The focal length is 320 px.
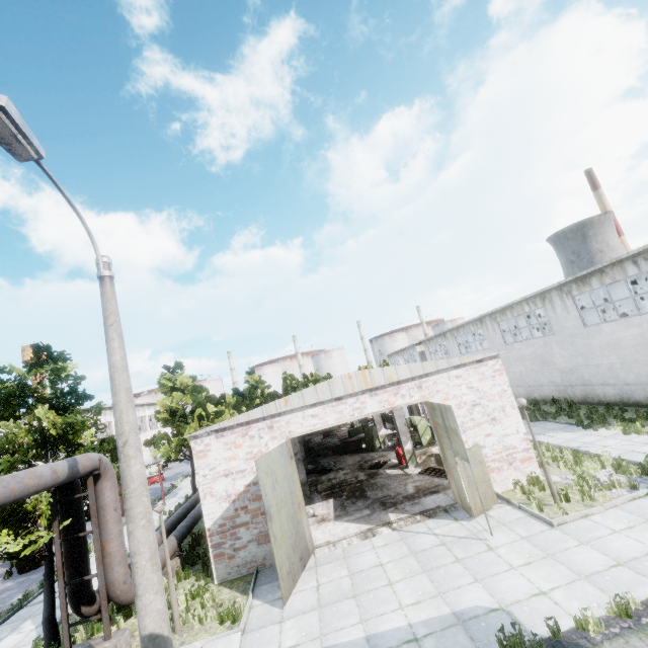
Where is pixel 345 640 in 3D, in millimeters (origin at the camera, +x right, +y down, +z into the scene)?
(488, 7088, 7258)

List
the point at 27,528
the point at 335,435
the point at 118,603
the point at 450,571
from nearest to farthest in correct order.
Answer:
the point at 450,571 → the point at 118,603 → the point at 27,528 → the point at 335,435

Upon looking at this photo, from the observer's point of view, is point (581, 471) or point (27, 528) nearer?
point (27, 528)

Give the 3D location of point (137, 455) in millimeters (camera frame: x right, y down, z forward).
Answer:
(-3218, 2259, 5582)

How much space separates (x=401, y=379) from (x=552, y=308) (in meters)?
16.2

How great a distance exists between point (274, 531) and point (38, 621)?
1032 cm

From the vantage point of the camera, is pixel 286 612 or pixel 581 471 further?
pixel 581 471

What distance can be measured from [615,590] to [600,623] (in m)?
1.04

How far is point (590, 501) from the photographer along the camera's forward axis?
10.2 m

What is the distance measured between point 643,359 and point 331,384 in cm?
1738

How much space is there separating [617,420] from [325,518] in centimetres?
1456

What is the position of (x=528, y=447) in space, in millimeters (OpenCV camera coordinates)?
(8014, 4832, 12727)

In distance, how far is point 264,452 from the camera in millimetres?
12016

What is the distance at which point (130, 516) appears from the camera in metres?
5.30

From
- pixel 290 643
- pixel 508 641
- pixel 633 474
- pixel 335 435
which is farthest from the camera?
pixel 335 435

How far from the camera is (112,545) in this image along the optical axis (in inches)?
368

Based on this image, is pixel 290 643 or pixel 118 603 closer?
pixel 290 643

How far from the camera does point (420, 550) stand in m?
9.94

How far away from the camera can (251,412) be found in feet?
39.5

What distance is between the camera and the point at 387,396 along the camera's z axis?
1274 centimetres

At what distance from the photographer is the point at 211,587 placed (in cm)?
1092

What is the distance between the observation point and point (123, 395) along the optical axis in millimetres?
5723

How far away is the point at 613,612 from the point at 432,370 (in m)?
7.68
